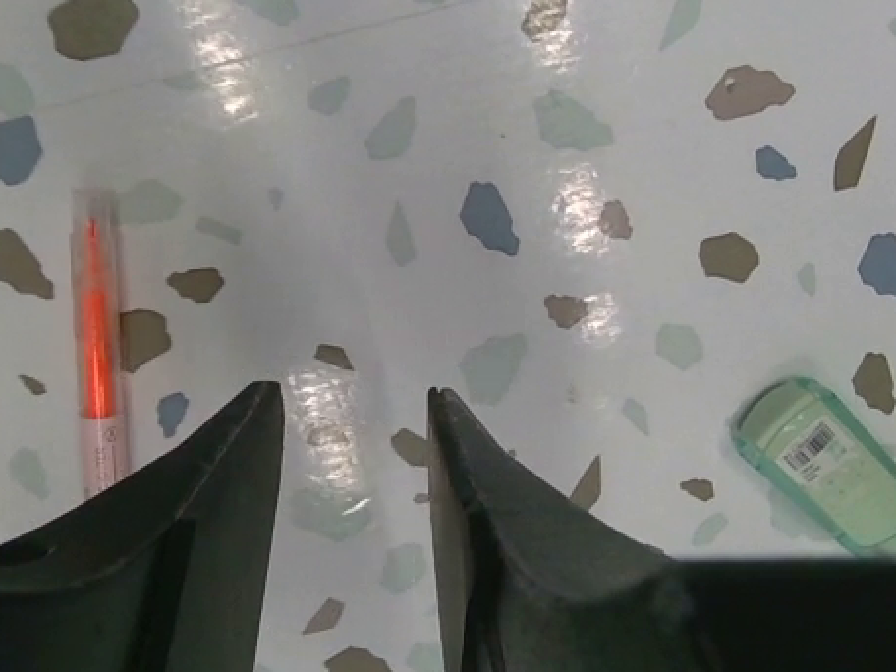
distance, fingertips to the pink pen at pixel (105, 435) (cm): 7.5
